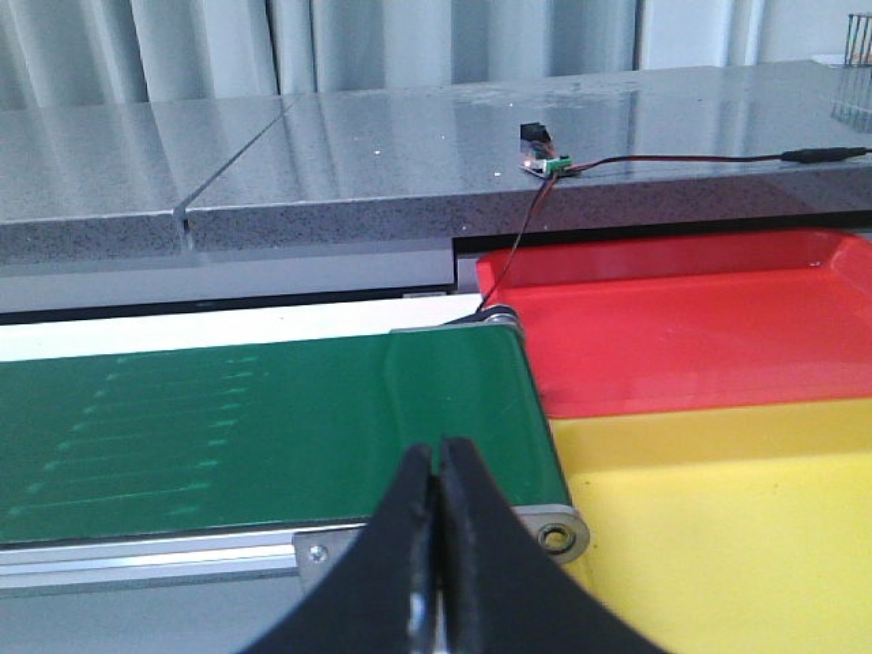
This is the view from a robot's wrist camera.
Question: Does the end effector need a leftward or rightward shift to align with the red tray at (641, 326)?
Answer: Right for the red tray at (641, 326).

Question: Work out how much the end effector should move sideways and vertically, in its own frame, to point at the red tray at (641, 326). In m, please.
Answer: Go 0.157m right and 0.124m down.

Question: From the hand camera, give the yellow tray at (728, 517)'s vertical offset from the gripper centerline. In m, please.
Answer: Just 0.147m down.

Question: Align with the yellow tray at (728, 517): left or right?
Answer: It's right for the yellow tray at (728, 517).

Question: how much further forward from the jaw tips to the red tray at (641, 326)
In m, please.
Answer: About 0.391m, forward only.

